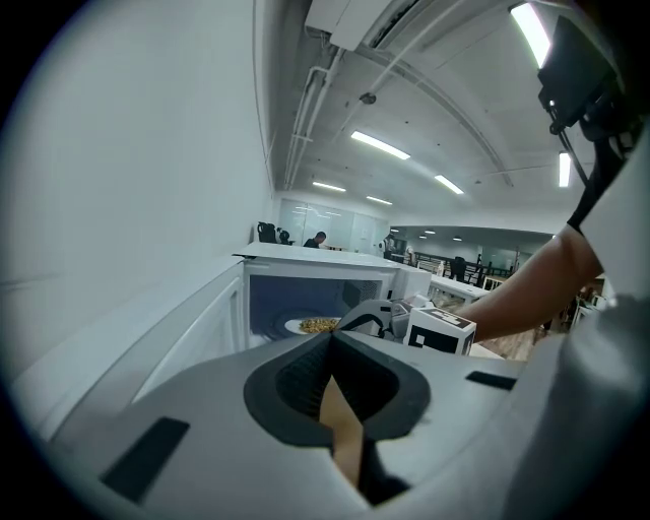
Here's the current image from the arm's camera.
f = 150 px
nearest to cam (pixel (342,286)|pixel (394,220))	pixel (342,286)
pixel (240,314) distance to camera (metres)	0.2
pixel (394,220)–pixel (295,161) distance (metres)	4.0
